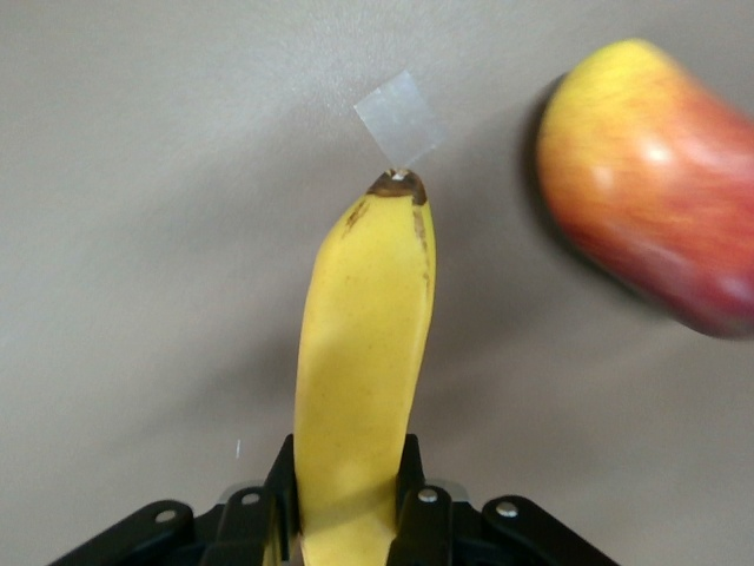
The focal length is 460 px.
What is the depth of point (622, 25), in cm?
16.7
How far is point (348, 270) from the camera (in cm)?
11.7
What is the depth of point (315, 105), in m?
0.168
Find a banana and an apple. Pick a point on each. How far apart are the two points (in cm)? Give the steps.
Banana: pixel (368, 313), depth ≈ 11.8 cm
Apple: pixel (645, 156), depth ≈ 13.4 cm
Gap in the image plane ≈ 9.3 cm
Depth gap = 13.4 - 11.8 = 1.6 cm
Straight-line distance = √(gap in the image plane² + depth gap²) = √(9.3² + 1.6²) = 9.4 cm
